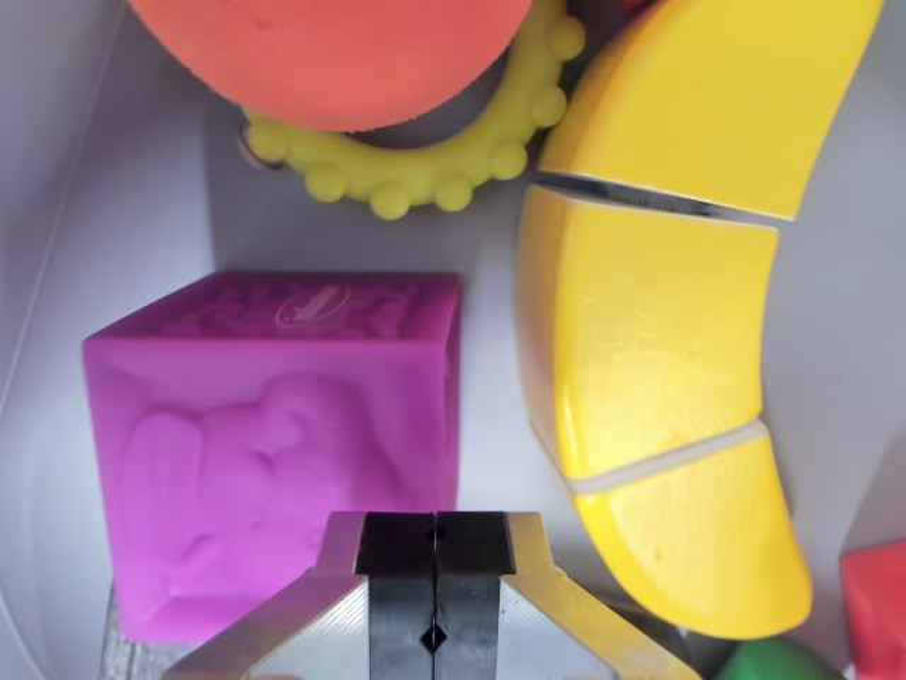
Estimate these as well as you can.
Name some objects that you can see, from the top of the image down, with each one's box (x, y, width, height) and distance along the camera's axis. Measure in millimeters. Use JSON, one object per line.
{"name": "yellow teething ring", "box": [245, 0, 340, 220], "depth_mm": 128}
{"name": "red ball", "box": [130, 0, 399, 130], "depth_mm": 83}
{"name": "yellow wooden toy banana", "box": [517, 0, 365, 639], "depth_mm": 120}
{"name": "purple rubber block", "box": [84, 273, 376, 369], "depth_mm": 110}

